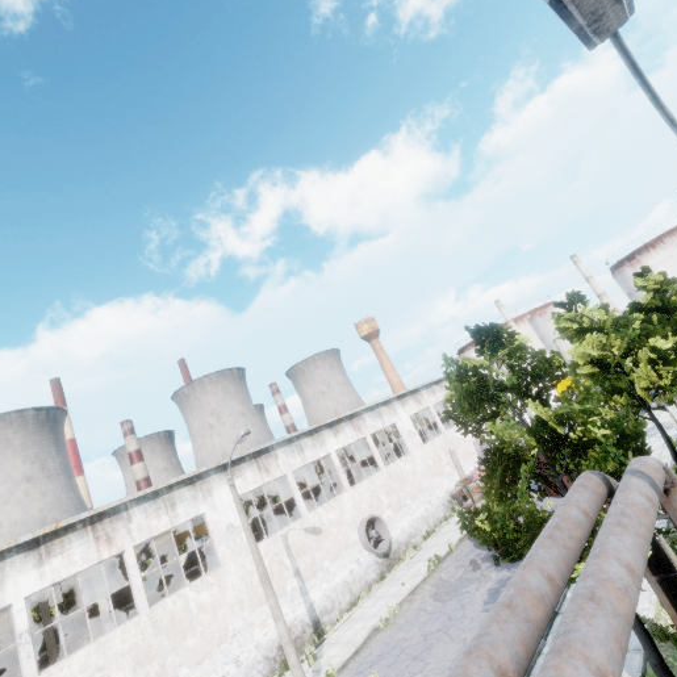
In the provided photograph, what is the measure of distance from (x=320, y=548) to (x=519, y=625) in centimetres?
2207

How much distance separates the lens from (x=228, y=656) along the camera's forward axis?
19741mm

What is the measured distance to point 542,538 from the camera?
7.09 m

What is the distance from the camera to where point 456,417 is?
12.3 metres

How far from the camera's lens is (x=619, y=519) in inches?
258

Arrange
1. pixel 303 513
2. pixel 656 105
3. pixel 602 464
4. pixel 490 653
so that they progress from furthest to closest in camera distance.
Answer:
pixel 303 513 > pixel 602 464 > pixel 490 653 > pixel 656 105

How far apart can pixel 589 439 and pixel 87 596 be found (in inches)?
1761

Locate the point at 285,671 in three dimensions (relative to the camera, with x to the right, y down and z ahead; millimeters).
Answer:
(-2602, 15651, 21032)

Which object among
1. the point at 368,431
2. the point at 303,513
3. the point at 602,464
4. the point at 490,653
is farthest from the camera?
the point at 368,431

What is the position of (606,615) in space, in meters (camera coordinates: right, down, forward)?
(2.77, 2.87, 4.80)

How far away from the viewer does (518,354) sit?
37.2 ft

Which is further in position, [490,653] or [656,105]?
[490,653]

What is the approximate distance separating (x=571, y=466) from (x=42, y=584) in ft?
63.3

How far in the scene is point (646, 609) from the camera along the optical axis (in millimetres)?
13918

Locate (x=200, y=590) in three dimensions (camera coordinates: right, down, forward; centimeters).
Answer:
(-651, 1166, 2014)

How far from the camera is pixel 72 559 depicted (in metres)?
17.4

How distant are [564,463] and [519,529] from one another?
6.84ft

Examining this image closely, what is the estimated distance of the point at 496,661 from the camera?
192 inches

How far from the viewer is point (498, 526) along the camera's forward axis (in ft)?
36.7

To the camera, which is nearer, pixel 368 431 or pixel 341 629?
pixel 341 629

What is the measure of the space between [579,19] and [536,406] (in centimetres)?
878

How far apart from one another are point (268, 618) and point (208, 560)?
1737 cm

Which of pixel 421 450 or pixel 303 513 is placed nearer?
pixel 303 513
